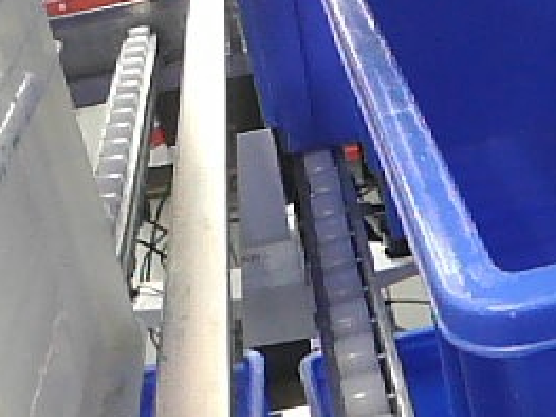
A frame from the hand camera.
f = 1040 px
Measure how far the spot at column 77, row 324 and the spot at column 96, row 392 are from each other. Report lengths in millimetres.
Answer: 44 mm
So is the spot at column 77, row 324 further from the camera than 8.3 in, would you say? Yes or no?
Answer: Yes
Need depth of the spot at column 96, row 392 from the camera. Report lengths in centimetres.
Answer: 51.1 cm
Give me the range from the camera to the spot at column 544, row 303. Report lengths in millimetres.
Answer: 266 mm
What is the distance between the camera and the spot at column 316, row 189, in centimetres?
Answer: 74.4 cm
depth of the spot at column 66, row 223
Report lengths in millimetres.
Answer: 491 mm
